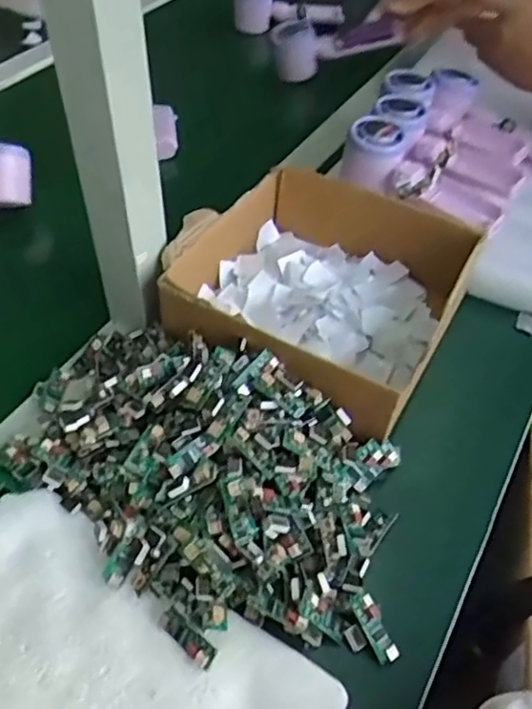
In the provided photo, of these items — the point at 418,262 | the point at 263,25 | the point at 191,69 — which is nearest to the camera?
the point at 418,262

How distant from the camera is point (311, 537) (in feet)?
1.231

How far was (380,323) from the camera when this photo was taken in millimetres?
501

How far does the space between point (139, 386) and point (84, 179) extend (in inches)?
5.78

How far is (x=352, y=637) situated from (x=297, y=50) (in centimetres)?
71.5

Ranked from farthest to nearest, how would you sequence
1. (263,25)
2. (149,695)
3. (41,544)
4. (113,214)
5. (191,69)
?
(191,69) → (263,25) → (113,214) → (41,544) → (149,695)

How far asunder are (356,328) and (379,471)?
12.5 centimetres

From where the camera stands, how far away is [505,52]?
0.658 meters

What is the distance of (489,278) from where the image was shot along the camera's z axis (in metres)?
0.549

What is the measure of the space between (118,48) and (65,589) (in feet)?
1.046

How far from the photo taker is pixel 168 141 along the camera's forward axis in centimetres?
69.4

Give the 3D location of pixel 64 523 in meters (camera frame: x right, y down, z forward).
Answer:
(-0.131, 0.109, 0.392)

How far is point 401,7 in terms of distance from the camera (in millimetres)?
787

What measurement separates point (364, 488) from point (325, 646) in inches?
4.32

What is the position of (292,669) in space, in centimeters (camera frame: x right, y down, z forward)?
(1.5, 17.8, 34.3)

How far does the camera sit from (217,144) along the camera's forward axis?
1.010 metres

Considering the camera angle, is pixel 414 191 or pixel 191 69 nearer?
pixel 414 191

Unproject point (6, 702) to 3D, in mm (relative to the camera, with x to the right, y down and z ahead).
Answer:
(-140, 187, 321)

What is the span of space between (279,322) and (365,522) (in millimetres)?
179

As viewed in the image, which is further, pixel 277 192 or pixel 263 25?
pixel 263 25

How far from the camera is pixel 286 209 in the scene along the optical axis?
591 millimetres

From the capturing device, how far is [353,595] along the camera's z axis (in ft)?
1.223
